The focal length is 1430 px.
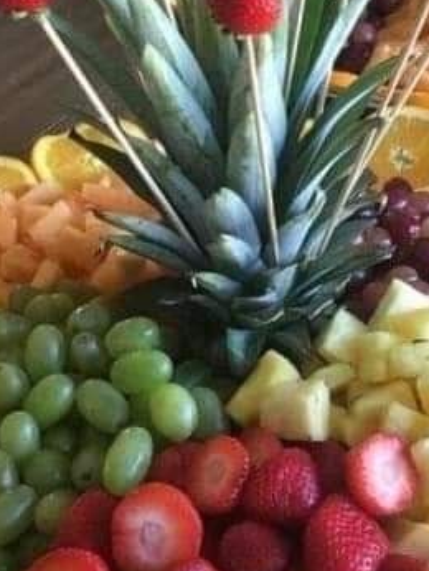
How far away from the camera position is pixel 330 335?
892mm

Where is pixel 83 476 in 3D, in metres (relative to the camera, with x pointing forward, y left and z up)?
(0.84, 0.08, -0.11)

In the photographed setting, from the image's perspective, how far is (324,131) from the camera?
0.88m

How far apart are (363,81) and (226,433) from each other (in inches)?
9.3

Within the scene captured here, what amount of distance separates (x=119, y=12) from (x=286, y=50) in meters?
0.11

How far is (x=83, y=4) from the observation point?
1494 millimetres

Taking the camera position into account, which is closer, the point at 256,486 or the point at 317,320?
the point at 256,486

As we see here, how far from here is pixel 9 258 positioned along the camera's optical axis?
1021 millimetres

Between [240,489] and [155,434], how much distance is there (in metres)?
0.07

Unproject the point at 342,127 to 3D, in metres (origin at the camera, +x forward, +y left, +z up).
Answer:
(0.89, -0.08, 0.10)

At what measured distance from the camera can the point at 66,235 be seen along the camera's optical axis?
1.02 m

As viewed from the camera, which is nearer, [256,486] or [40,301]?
[256,486]

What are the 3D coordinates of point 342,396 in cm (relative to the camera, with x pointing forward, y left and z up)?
(87, -8, -7)

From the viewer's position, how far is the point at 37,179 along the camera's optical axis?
1.16m

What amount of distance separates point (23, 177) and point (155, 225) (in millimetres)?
291

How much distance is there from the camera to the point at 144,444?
81cm

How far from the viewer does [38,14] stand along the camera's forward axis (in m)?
0.78

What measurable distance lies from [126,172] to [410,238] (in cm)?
22

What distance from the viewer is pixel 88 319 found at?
0.89 m

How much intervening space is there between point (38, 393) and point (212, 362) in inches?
4.7
